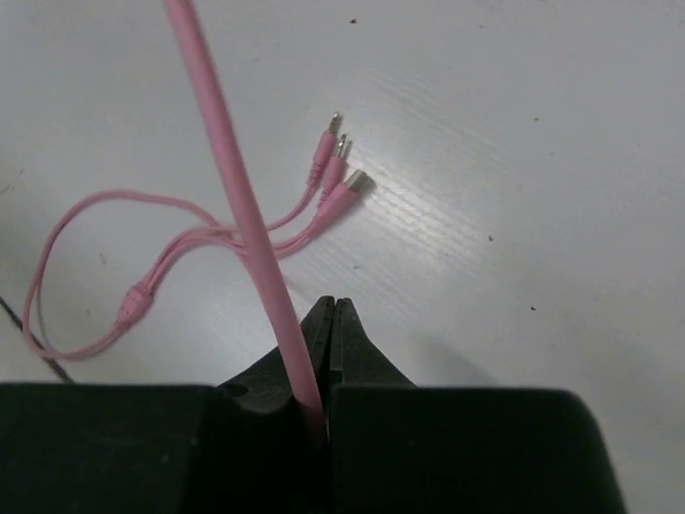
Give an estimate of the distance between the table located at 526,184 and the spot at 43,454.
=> Roughly 9.6 inches.
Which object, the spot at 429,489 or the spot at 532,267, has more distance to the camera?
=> I think the spot at 532,267.
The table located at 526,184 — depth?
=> 9.4 inches from the camera.
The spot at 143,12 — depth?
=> 13.5 inches or so.
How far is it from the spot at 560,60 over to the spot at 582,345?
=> 6.0 inches
